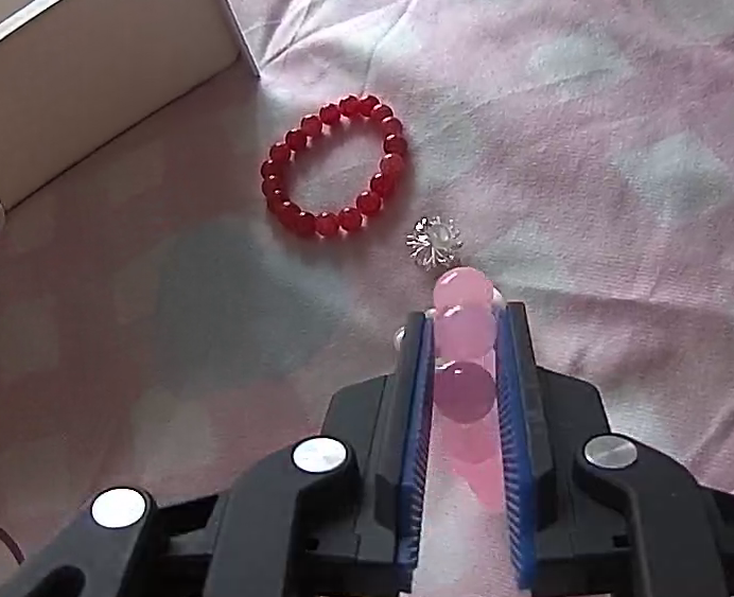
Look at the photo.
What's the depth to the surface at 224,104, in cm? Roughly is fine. 32 cm
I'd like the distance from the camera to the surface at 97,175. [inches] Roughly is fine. 13 in
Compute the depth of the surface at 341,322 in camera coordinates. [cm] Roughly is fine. 24 cm
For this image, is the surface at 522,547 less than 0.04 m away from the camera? no
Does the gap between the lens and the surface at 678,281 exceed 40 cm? no
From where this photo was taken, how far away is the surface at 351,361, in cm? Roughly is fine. 23 cm
